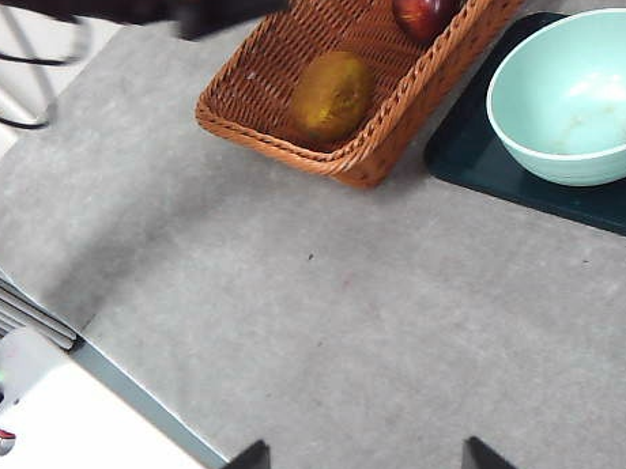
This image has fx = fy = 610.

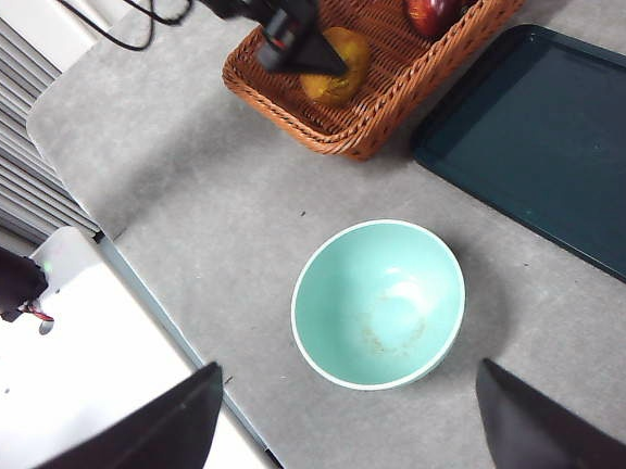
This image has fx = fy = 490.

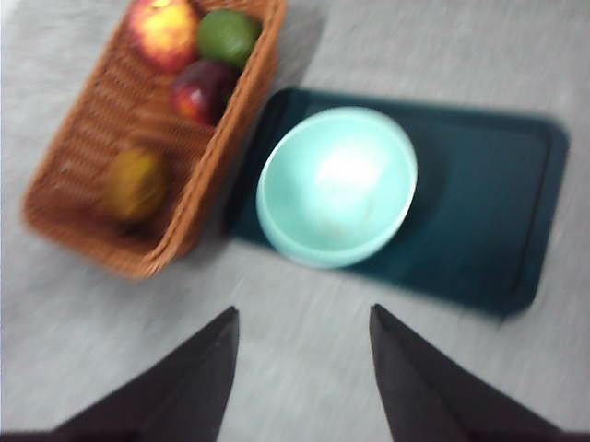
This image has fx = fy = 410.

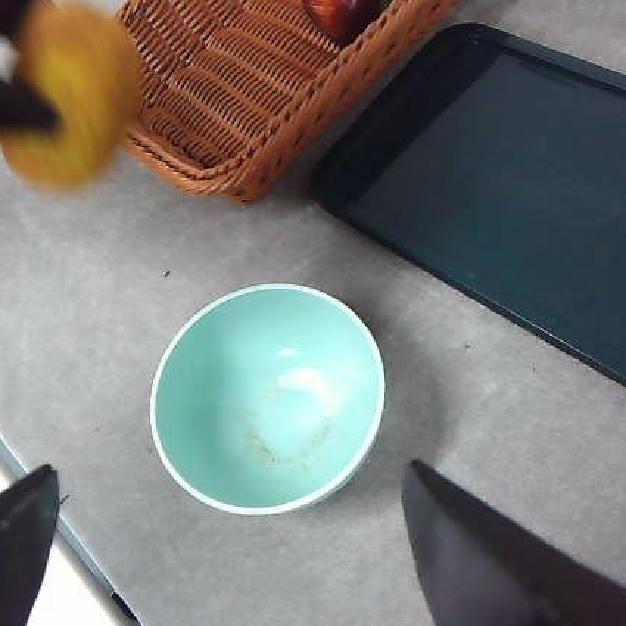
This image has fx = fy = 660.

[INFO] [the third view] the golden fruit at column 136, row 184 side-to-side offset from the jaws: left by 0.151 m
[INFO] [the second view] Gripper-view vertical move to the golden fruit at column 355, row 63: up
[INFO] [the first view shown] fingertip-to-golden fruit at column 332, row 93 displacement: left by 0.023 m, up by 0.059 m, forward by 0.385 m
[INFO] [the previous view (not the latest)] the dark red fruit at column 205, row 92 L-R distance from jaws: left by 0.089 m
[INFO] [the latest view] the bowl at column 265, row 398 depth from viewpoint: 0.380 m
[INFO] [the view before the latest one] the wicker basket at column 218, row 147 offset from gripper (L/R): left by 0.073 m
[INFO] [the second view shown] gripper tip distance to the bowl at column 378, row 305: 0.256 m
